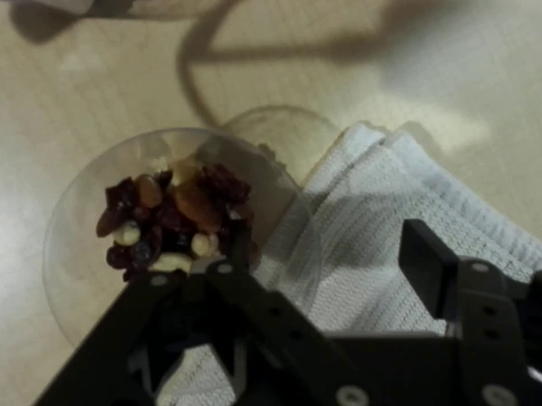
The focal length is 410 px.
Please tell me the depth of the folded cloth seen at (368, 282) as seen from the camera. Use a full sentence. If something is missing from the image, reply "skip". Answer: Along the camera's viewing axis, the folded cloth seen at (368, 282) is 21.4 cm out.
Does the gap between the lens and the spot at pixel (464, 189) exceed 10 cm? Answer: Yes
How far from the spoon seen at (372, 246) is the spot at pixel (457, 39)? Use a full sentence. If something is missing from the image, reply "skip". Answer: skip
